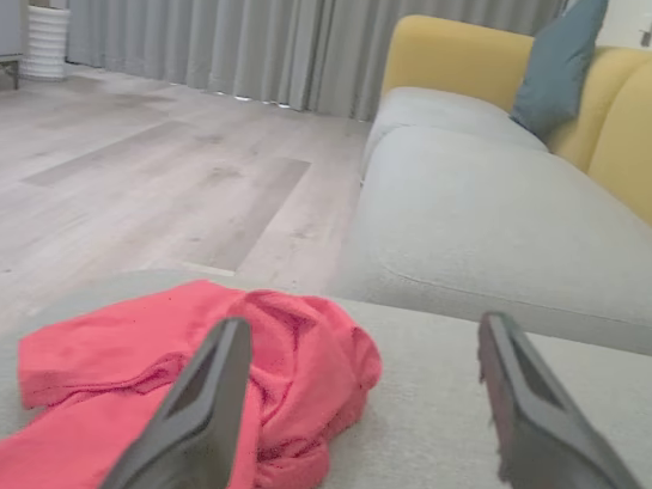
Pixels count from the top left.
Could you estimate how much farther point [347, 18] is from the camera than the garment @ [97, 364]? Tell me briefly.
Looks like 3.33 metres.

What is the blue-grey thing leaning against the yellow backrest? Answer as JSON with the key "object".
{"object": "cushion"}

Point [526, 468] vs point [248, 97]: is the first one nearer the camera? True or false?
True.

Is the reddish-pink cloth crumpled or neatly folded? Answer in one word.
Crumpled

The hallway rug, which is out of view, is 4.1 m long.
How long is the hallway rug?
The hallway rug is 4.1 m long.

How much distance separates the camera from point [629, 436]? Tell me briefly.
About 0.36 metres.

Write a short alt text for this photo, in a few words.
Robot gripper in a living room

Along the viewing direction, how far away is point [419, 59]? Tell me briefly.
Roughly 2.86 metres.

